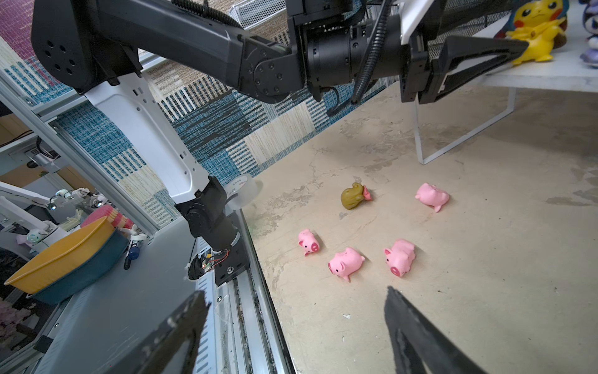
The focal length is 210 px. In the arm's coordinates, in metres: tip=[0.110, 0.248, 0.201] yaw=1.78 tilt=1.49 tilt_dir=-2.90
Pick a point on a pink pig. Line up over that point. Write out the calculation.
Pink pig: at (345, 264)
Spot straight below the gripper: below the picture
Offset right in the picture ≈ 0.006 m
Offset up in the picture ≈ 0.138 m
Picture right, in the arm's axes = (cos(yaw), sin(yaw)) = (cos(1.78), sin(1.78)) = (-0.208, 0.978)
Picture up, in the arm's axes = (-sin(yaw), cos(yaw)) = (-0.978, -0.208)
Move = offset right × picture right + offset up × picture up = 0.006 × (-0.208, 0.978) + 0.138 × (-0.978, -0.208) = (-0.136, -0.023) m
Target = tip + move = (0.110, 0.248) + (-0.136, -0.023) = (-0.026, 0.225) m
Distance to move = √((-0.136)² + (-0.023)²) = 0.138 m
Lined up before moving (within 0.02 m)? 0.138 ≥ 0.02, so no
